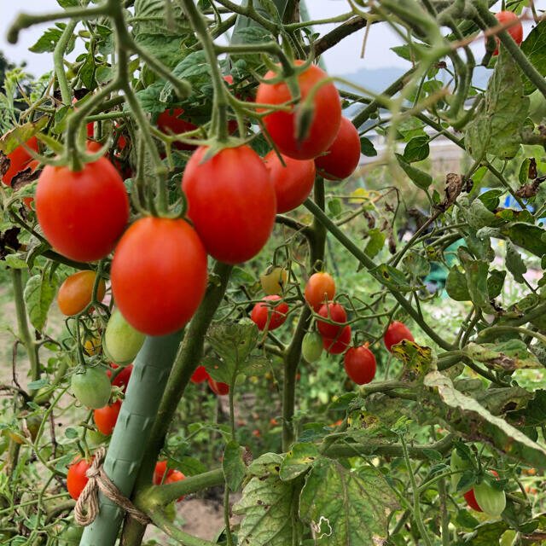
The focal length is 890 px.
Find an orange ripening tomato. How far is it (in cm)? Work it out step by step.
Pixel: (159, 275)
Edge pixels: (153, 334), (164, 218)
Apparent size = √((164 − 153)² + (334 − 218)²) = 117 px
Physical size ≈ 4.6 cm
Depth = focal length × physical size ÷ apparent size = 890 × 4.6 ÷ 117 = 35.0 cm
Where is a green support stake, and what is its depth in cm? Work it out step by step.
Pixel: (134, 432)
Edge pixels: (96, 545), (163, 337)
Apparent size = √((163 − 96)² + (545 − 337)²) = 219 px
Physical size ≈ 13.0 cm
Depth = focal length × physical size ÷ apparent size = 890 × 13.0 ÷ 219 = 52.8 cm
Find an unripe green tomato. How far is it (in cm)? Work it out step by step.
Pixel: (121, 340)
Edge pixels: (116, 309), (126, 365)
Apparent size = √((126 − 116)² + (365 − 309)²) = 57 px
Physical size ≈ 3.0 cm
Depth = focal length × physical size ÷ apparent size = 890 × 3.0 ÷ 57 = 46.8 cm
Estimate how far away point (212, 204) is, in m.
0.353
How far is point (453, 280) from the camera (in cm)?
51.3
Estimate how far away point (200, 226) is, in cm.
35.8
